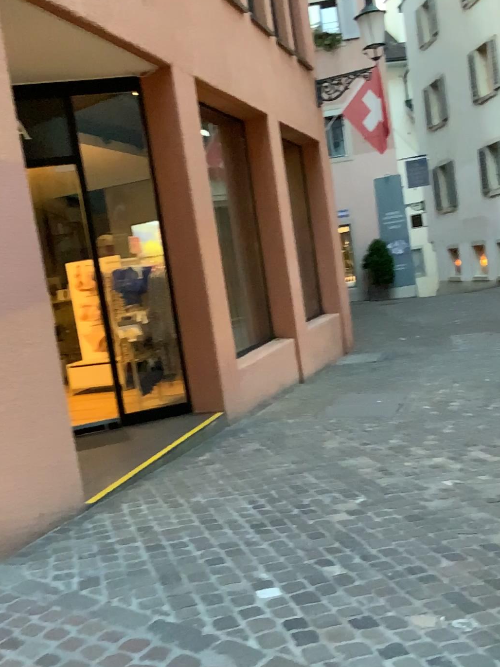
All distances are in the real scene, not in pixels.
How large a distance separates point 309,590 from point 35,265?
7.48 feet

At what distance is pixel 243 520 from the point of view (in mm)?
3820

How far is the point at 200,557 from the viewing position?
3.34m

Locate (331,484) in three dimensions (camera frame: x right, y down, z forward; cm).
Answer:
(46, 85, 442)

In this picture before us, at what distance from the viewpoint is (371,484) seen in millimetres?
4372

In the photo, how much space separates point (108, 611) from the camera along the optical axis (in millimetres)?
2856

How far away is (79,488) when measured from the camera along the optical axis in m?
4.46

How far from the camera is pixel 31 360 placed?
4.00 m

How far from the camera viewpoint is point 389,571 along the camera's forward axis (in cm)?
304

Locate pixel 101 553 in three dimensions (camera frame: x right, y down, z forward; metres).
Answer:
(-0.67, 0.99, 3.48)

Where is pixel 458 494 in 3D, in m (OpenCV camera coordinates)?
(1.09, 0.84, 4.07)

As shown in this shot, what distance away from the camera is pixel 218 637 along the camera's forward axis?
102 inches

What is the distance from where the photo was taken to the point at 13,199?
4.03m
